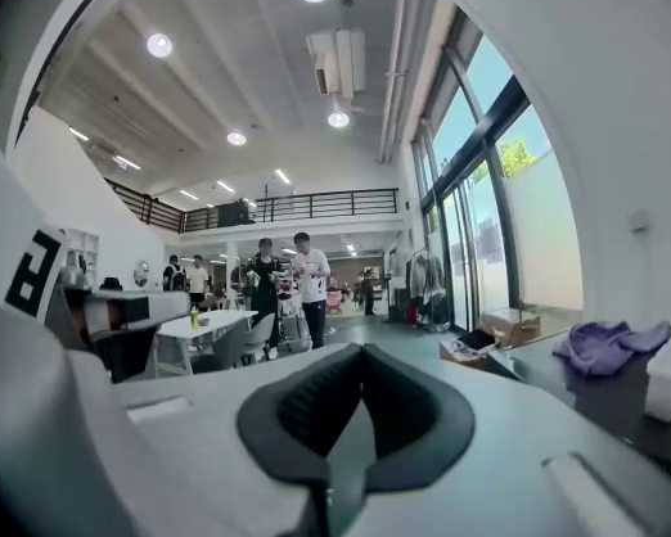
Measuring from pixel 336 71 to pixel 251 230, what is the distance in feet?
13.476

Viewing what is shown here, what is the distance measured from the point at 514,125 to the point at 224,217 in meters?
6.320

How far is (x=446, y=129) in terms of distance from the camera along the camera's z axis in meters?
2.302

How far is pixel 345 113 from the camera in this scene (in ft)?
11.406

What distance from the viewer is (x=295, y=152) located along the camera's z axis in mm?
4730

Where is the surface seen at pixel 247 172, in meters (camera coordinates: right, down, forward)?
(-2.495, -2.573, 4.852)

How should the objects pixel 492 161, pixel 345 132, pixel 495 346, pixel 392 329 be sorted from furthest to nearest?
pixel 345 132
pixel 392 329
pixel 492 161
pixel 495 346

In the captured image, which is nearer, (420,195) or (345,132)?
(420,195)

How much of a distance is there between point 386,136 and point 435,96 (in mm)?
1629

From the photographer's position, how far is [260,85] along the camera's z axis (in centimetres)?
300.2

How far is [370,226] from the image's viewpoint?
4.857 m

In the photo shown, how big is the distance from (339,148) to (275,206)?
93.43 inches

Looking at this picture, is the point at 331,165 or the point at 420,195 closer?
the point at 420,195

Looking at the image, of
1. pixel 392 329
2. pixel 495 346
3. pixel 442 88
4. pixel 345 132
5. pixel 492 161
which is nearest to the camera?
pixel 495 346

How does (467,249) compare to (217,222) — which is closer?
(467,249)

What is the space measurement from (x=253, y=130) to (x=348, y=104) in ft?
9.145

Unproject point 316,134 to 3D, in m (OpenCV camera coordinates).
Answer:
(-0.598, -3.627, 4.613)

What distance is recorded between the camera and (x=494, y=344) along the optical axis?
3.645 feet

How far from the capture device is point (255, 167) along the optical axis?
4771 mm

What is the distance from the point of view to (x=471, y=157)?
70.80 inches

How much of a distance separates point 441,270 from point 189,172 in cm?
719.7

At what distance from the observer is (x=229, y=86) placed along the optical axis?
9.642 feet

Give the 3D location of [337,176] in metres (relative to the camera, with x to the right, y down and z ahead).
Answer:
(0.010, -2.451, 4.874)
